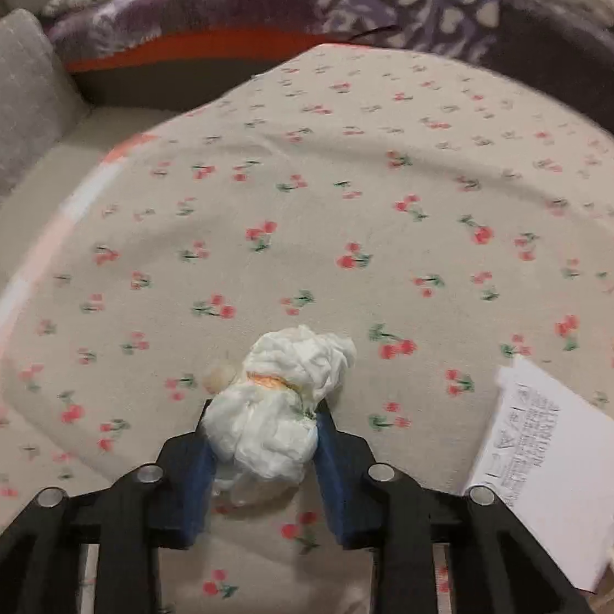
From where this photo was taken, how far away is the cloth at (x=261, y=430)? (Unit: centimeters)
Estimated at 9.7 centimeters.
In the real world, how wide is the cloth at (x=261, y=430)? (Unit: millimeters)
About 32 millimeters, judging by the image.
